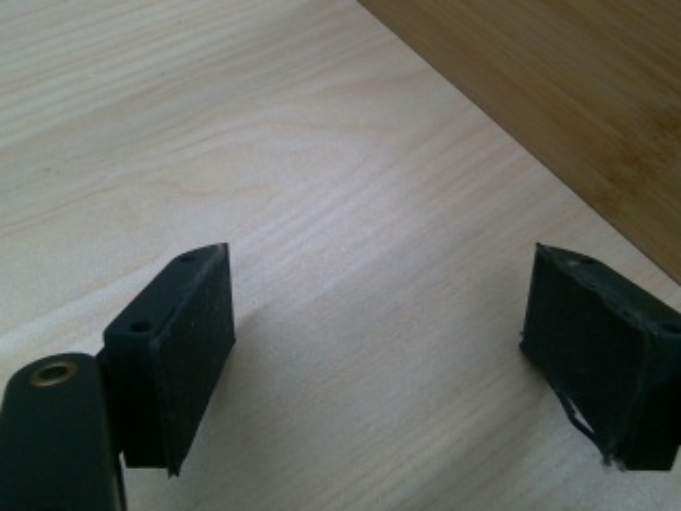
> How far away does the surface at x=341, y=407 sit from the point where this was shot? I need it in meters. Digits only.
0.099
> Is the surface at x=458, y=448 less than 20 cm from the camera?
yes
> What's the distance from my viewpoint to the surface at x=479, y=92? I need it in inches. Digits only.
5.4
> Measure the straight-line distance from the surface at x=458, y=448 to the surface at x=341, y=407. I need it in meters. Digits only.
0.025
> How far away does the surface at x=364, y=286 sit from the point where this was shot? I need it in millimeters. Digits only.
113
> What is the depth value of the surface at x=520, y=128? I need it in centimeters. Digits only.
13.1
